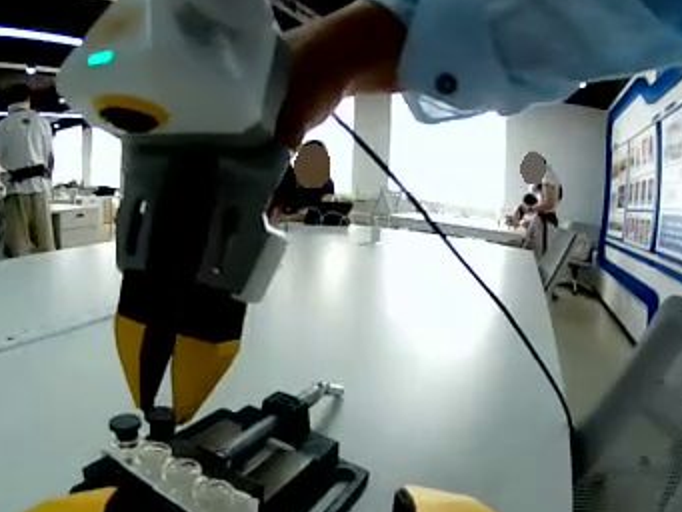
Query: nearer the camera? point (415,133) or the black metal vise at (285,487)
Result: The black metal vise at (285,487)
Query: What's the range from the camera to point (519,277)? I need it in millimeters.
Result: 1057 millimeters
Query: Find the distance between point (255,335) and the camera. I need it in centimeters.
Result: 51.9 centimeters
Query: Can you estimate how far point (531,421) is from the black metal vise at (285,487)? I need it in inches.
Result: 10.3 inches
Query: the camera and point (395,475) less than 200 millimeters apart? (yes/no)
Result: No
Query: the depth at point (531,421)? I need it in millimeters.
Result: 354 millimeters
